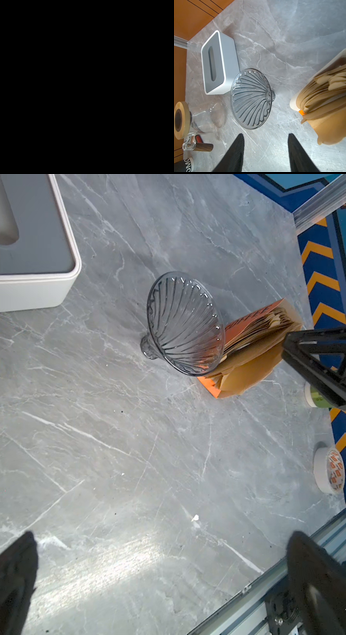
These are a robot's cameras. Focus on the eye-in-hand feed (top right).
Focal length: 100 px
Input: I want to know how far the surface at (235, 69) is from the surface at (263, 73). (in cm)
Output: roughly 10 centimetres
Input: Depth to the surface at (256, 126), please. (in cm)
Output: Depth: 18 centimetres.
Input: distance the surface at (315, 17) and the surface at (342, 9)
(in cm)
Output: 5 centimetres
